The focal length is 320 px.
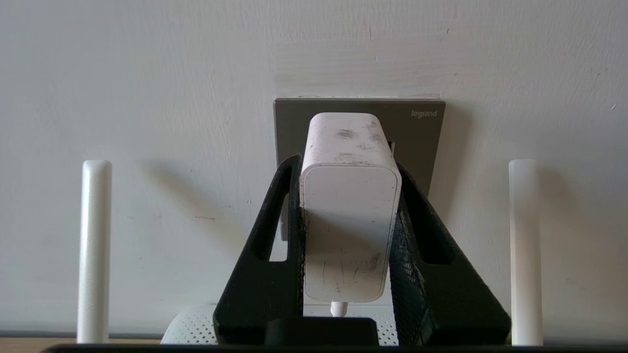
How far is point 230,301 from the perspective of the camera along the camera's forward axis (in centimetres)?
7.0

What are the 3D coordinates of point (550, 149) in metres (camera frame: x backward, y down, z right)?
(-0.170, -0.017, 0.127)

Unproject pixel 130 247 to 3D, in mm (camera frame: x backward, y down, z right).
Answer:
(-212, 45, -122)

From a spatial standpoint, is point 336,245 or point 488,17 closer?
point 336,245

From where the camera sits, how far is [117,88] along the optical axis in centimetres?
16.5

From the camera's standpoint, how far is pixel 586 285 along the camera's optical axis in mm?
210

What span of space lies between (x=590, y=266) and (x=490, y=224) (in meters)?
0.078

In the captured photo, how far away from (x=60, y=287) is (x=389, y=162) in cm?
26.1

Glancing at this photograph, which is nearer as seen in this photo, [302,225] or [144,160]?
[302,225]

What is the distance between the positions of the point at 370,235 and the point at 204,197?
0.410 feet

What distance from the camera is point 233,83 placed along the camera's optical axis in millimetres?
161

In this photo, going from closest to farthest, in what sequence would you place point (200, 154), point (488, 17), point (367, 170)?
point (367, 170), point (488, 17), point (200, 154)

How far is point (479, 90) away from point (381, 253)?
0.105m

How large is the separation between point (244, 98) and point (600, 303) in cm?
26.9

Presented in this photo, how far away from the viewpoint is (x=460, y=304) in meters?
0.068

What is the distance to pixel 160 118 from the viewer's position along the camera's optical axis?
0.171 metres

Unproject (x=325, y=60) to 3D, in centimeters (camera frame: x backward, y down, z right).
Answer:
(-15.4, -5.8, 0.5)

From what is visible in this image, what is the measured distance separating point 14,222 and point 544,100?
321mm

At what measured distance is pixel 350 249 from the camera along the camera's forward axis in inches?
4.03

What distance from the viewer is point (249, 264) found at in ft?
0.259

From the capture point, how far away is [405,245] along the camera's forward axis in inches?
3.40

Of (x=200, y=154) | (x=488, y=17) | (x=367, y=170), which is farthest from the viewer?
(x=200, y=154)
